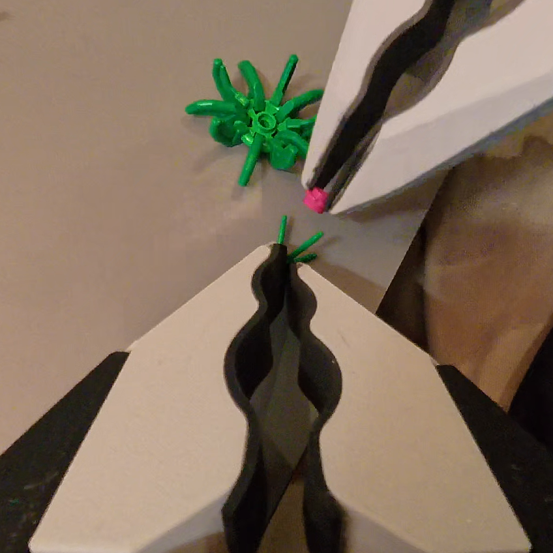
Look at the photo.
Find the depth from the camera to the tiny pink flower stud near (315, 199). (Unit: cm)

I'd estimate 14.3 cm.

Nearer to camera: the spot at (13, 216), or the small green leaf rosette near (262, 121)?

The spot at (13, 216) is the nearer one.

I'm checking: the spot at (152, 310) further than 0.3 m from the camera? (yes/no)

no

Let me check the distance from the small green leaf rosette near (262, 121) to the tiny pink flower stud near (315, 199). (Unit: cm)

Approximately 4.1 cm.

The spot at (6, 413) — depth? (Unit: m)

0.126 m from the camera.

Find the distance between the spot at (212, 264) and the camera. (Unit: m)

Its depth is about 0.153 m.

